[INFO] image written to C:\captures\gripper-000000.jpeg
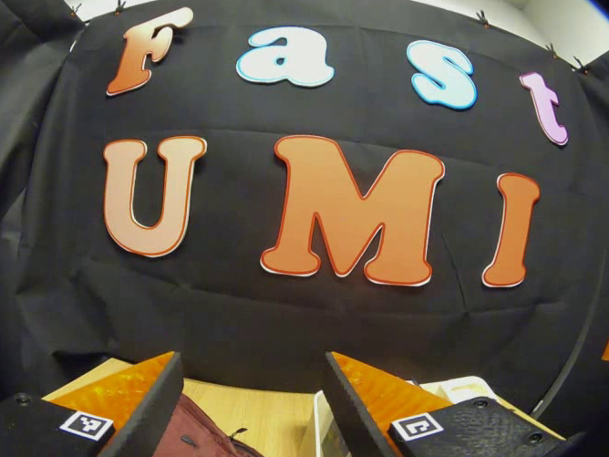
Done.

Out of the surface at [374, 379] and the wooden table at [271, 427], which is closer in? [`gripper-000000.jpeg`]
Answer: Of the surface at [374, 379] and the wooden table at [271, 427], nearest the camera position is the surface at [374, 379].
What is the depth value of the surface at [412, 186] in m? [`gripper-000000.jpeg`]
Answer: From where the picture was taken, the surface at [412, 186] is about 0.590 m away.
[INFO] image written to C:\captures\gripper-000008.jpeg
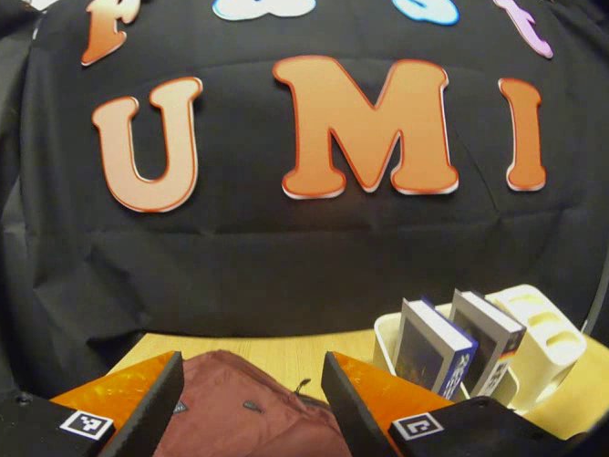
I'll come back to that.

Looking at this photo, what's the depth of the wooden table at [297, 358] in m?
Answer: From where the picture was taken, the wooden table at [297, 358] is about 0.623 m away.
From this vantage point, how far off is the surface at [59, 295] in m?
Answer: The range from the camera to the surface at [59, 295] is 0.527 m.
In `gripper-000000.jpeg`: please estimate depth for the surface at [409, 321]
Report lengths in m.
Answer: The camera's distance to the surface at [409, 321] comes out to 0.629 m.
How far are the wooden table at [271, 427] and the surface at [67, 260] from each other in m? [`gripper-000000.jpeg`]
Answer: The wooden table at [271, 427] and the surface at [67, 260] sit about 0.718 m from each other.
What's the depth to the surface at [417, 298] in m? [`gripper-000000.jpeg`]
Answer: The range from the camera to the surface at [417, 298] is 0.621 m.
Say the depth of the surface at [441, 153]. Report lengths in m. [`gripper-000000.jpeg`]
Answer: The depth of the surface at [441, 153] is 0.581 m.
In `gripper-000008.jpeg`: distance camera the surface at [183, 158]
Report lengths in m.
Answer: Seen from the camera, the surface at [183, 158] lies at a depth of 0.538 m.
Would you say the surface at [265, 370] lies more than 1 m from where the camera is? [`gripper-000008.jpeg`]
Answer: No.
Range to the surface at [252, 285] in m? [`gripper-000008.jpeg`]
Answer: The surface at [252, 285] lies at roughly 0.645 m from the camera.
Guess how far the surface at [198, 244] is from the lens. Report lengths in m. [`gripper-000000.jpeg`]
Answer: The range from the camera to the surface at [198, 244] is 0.598 m.
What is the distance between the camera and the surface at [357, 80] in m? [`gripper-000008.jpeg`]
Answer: The camera sees the surface at [357, 80] at a depth of 0.503 m.
